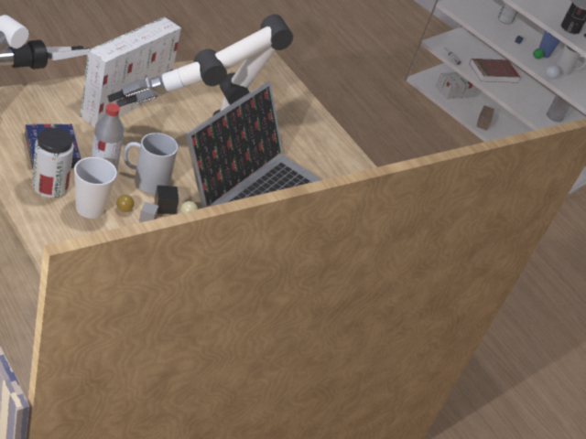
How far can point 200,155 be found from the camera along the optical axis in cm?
216.3

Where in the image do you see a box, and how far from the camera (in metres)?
(127, 65), 2.295 metres

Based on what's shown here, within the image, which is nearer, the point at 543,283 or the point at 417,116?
the point at 543,283

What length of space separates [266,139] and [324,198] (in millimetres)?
863

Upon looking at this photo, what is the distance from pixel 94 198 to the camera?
2.070 meters

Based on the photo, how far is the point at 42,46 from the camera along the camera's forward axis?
2.331m

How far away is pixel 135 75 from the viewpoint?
235.0 cm

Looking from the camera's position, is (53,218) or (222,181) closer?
(53,218)

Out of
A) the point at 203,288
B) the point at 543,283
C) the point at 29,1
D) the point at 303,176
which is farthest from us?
the point at 29,1

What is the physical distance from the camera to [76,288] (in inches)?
52.95

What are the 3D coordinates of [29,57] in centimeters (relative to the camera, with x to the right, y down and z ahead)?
(-63.9, -39.5, 232.0)

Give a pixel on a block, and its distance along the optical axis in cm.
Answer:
(167,199), 215.6 cm

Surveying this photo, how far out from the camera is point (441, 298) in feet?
6.682

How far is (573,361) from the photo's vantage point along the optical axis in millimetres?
3043

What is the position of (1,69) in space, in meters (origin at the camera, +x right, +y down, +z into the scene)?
(-1.037, -0.532, 3.397)

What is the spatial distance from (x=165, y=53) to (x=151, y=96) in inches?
7.00

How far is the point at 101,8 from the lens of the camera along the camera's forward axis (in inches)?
151.01

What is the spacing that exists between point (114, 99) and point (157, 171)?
20.8 centimetres

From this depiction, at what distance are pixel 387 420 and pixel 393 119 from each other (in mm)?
1675
